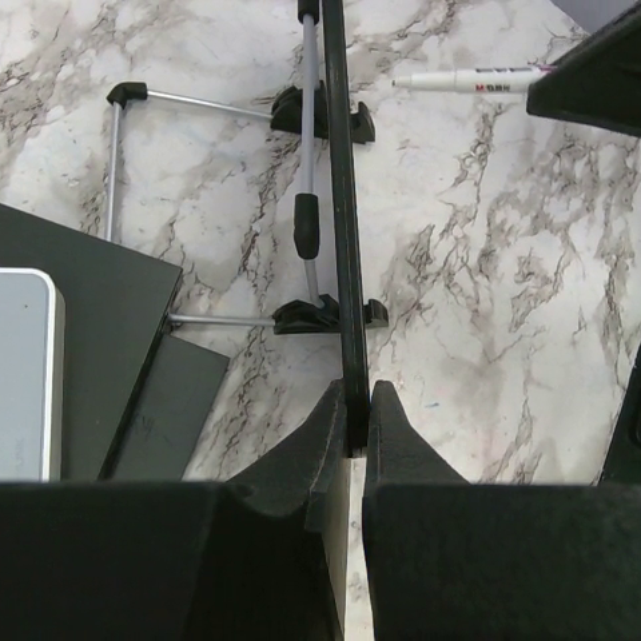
Ignoring sideways offset, the white marker at 506,79 is ahead of the fingertips along the gripper's pointing direction by 14.3 cm.
The side of the gripper that the white marker at 506,79 is on is the right.
